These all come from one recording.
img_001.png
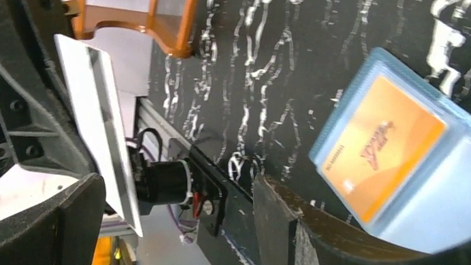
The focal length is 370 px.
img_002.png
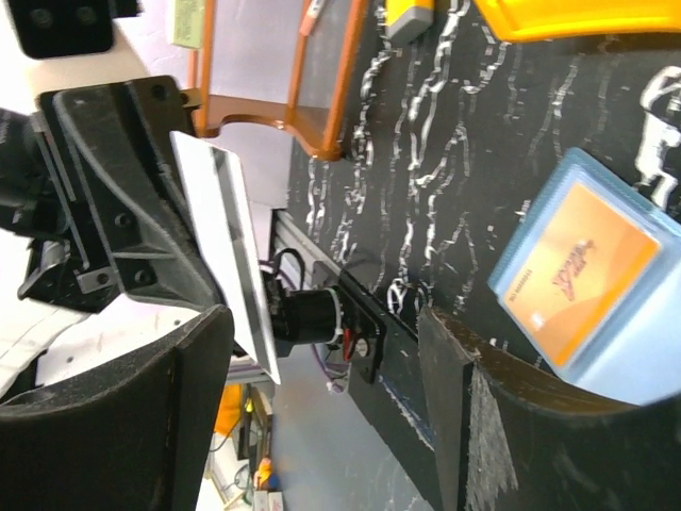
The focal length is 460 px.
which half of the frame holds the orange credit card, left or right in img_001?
right
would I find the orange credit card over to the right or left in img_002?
right
